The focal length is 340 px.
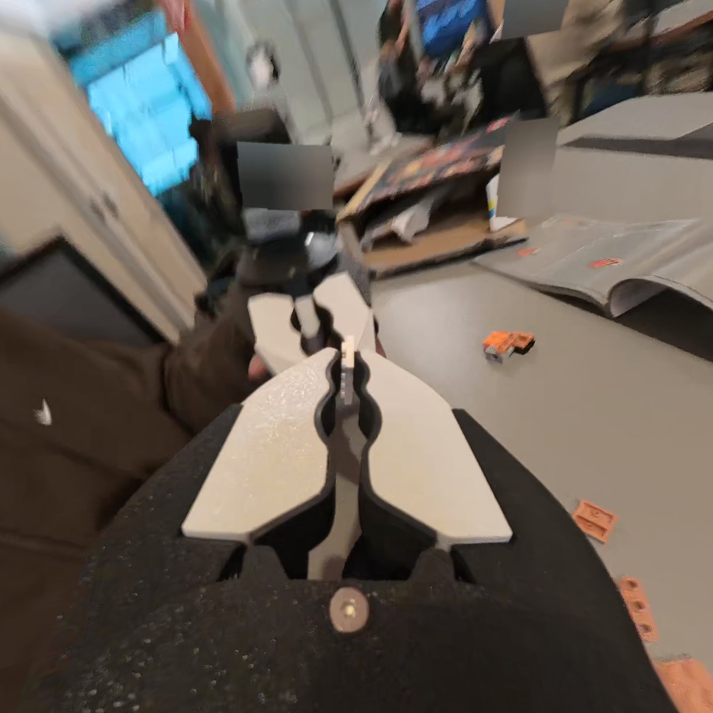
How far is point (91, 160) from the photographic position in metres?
2.96

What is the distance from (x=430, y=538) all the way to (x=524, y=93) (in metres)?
2.44

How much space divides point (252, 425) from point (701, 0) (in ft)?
10.01

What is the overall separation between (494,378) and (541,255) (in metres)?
0.18

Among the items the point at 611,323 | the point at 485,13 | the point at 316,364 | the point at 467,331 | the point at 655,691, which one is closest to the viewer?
the point at 655,691

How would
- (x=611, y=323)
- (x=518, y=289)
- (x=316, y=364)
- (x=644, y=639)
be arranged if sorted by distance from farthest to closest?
(x=518, y=289)
(x=611, y=323)
(x=644, y=639)
(x=316, y=364)

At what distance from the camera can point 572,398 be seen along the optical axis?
0.773 ft

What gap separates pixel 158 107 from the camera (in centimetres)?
394.4

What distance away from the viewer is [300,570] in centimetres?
20.9

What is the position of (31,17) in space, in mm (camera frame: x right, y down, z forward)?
(-2699, -2795, 2900)

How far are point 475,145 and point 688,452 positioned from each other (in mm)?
530

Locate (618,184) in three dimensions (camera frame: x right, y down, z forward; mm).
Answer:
(328, -213, 445)

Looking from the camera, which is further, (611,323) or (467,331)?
(467,331)

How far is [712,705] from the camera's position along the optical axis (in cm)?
11.5

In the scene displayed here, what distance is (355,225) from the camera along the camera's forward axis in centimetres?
58.7

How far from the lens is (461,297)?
1.255 feet

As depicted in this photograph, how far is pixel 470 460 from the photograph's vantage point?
3.14 inches

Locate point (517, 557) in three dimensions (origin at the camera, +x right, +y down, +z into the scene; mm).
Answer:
(29, 37, 60)

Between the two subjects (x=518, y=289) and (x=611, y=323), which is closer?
(x=611, y=323)

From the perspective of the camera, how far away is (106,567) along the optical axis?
55 millimetres

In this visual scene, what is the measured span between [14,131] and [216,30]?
390.4cm

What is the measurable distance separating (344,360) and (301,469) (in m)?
0.06

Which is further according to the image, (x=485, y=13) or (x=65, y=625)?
(x=485, y=13)
